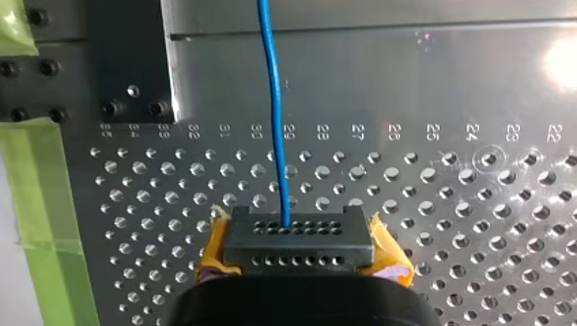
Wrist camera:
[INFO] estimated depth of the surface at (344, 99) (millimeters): 228
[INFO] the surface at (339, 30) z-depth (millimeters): 218
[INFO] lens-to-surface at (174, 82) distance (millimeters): 242
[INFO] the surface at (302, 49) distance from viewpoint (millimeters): 225
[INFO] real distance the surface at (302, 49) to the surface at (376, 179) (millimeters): 85
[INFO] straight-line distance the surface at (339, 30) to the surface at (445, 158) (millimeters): 91
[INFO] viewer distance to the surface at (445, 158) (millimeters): 228
